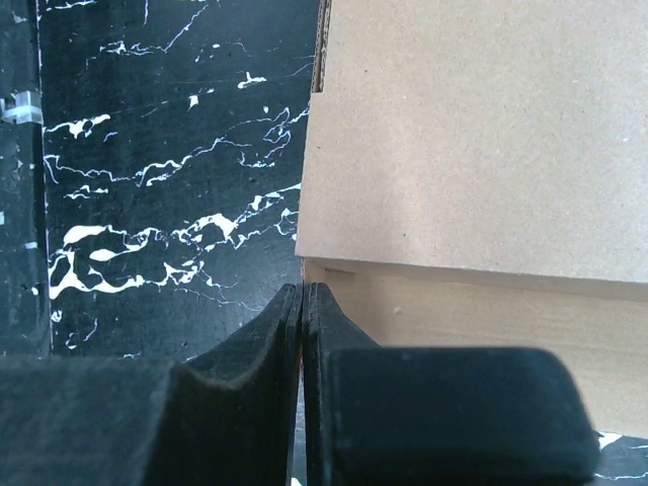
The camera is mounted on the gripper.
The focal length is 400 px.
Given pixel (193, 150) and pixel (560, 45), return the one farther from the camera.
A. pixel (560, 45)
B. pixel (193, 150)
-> B
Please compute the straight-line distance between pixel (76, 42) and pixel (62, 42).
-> 0.4 inches.
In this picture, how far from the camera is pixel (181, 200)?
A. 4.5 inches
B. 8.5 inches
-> B
